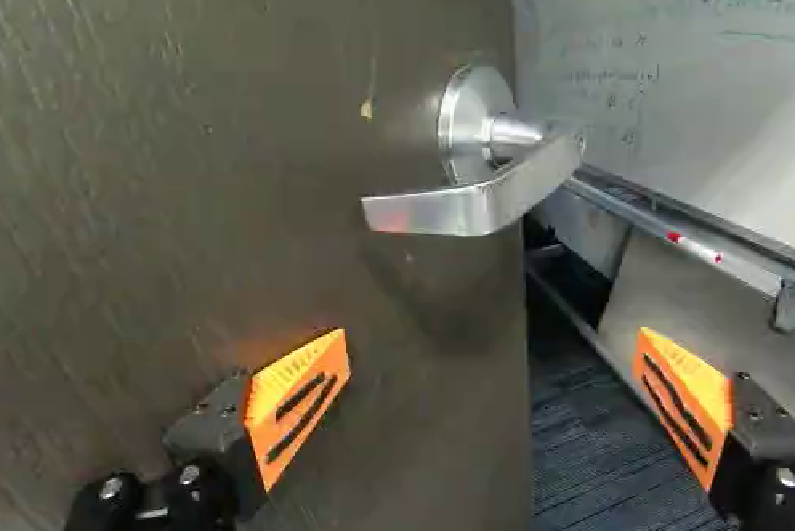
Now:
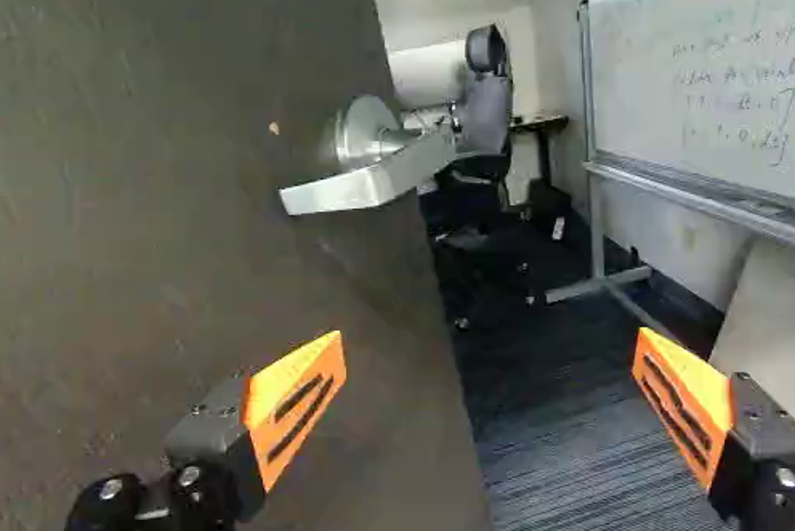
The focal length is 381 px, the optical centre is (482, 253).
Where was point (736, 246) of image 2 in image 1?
[622, 229]
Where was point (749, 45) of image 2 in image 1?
[615, 50]
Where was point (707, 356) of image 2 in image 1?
[597, 324]
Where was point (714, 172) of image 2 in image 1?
[593, 161]
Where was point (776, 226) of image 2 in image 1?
[629, 211]
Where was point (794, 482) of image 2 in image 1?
on the gripper
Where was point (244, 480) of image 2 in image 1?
on the gripper
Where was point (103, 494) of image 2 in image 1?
on the gripper
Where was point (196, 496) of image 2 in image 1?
on the gripper
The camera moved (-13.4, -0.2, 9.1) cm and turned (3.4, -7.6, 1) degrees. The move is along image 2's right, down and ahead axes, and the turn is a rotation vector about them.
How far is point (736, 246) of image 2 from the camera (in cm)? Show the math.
Same point in image 1: (622, 229)
Lens distortion: small
Without the rotation = (622, 229) rotated by (-3.4, 7.6, -1) degrees = (682, 248)
Shift in x = 682 - 736 = -54 px
Pixels from centre = 682 - 482 = 200 px
Depth = (focal length * move right - pixels from centre * move ahead) / shift = (381 * (-13.4) - 200 * 9.1) / (-54) = (-5105.4 - 1820) / (-54) = -6925.4 / (-54) = 128.2 cm
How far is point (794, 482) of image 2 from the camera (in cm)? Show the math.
Same point in image 1: it moves with the camera, so can't triangulate
Depth by eye ≈ 10.1 cm
